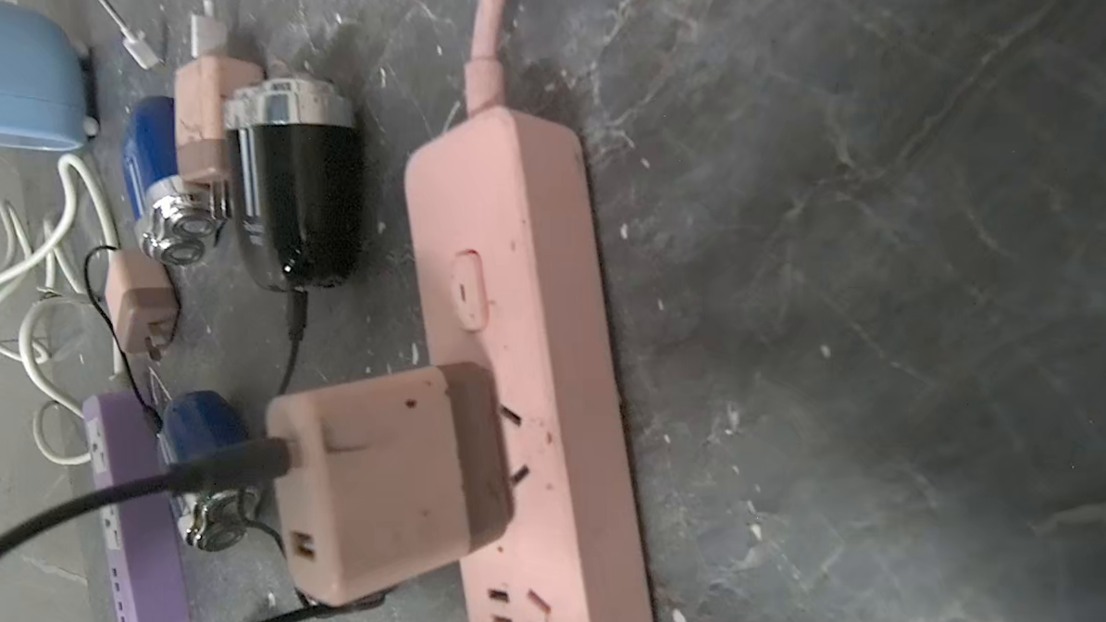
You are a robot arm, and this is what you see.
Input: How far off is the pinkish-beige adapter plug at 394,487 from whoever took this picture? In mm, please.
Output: Looks like 132 millimeters.
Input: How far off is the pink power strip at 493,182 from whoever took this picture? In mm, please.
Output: Looks like 147 millimeters.
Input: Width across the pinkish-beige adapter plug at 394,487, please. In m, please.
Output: It measures about 0.050 meters.
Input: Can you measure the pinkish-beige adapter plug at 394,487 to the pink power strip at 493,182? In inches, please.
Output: That's roughly 2.7 inches.
